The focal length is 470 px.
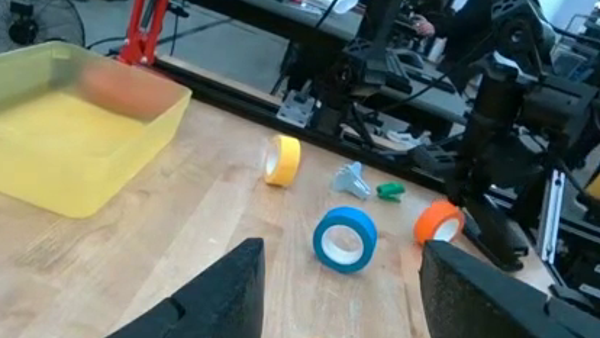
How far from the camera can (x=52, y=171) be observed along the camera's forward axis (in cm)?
38.3

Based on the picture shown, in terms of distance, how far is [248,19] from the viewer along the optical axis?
3.548 ft

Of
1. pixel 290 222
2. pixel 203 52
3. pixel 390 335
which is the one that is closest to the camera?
pixel 390 335

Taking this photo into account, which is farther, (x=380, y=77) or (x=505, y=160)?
(x=380, y=77)

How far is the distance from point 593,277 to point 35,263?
83.5 centimetres

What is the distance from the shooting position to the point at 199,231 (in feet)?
1.493

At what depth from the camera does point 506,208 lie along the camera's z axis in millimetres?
793

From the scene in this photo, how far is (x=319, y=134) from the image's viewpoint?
78.2 centimetres

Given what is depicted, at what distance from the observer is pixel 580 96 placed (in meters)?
0.546

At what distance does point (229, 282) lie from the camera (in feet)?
0.265

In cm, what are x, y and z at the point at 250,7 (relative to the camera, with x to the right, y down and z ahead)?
(-11.4, -36.5, 106.4)

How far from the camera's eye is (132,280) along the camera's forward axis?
0.366 meters

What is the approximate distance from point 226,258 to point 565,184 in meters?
0.790

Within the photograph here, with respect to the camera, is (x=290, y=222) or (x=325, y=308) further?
(x=290, y=222)

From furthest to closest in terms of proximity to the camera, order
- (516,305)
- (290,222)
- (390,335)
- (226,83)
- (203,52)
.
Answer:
(203,52), (226,83), (290,222), (390,335), (516,305)

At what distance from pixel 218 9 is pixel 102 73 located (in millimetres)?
540

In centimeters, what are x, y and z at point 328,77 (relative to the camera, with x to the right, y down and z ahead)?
(4.6, -14.9, 76.8)

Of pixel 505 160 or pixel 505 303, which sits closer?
pixel 505 303

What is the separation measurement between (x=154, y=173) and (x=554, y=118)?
46.5cm

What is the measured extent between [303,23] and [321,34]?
0.045m

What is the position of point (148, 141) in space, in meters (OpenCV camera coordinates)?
(-0.161, -0.029, 0.498)

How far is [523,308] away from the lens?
70 mm

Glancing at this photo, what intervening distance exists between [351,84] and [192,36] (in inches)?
128.86
